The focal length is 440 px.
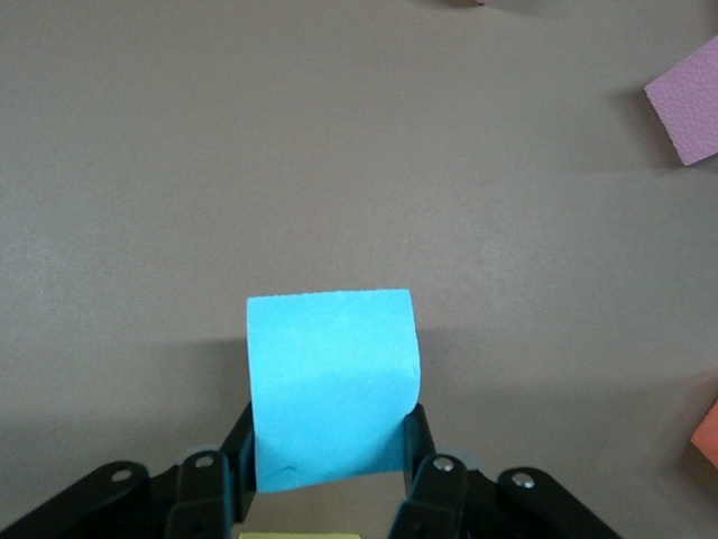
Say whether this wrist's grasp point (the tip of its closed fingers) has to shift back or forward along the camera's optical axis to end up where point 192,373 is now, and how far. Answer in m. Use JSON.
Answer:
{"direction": "forward", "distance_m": 0.051}

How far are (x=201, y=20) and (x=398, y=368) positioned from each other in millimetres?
226

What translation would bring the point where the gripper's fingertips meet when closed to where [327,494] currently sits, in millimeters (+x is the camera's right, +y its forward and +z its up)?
(-7, 52, -48)

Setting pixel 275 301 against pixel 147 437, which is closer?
pixel 275 301

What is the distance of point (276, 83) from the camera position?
244mm

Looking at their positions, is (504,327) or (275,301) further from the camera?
(504,327)

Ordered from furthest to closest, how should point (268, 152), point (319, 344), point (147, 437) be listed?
point (268, 152), point (147, 437), point (319, 344)

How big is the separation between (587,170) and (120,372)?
28.6 cm

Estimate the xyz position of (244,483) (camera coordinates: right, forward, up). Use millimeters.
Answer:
(-34, 125, -61)

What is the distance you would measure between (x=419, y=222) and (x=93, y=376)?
7.22 inches

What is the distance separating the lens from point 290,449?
0.131 metres

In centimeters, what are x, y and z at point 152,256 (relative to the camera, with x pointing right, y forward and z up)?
(-10.7, 22.0, 0.9)

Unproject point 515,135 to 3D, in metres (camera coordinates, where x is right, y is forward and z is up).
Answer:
(0.093, 0.264, 0.085)

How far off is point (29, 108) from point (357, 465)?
0.239 metres

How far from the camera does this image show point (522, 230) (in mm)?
255

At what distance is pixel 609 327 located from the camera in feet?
0.834

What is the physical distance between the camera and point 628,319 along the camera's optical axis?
0.257m

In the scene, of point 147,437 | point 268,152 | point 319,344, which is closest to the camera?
point 319,344

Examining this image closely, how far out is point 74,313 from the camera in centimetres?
21.1

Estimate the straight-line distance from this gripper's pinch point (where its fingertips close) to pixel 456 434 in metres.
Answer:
0.093

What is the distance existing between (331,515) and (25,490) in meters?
0.141

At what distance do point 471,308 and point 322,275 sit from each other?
0.085 meters

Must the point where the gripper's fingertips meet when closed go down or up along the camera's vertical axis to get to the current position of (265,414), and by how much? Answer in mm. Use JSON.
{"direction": "up", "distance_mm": 20}

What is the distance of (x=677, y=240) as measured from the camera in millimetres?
271

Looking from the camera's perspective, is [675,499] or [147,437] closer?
[147,437]

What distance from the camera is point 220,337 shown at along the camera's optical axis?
0.721ft

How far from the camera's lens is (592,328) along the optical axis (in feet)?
0.829
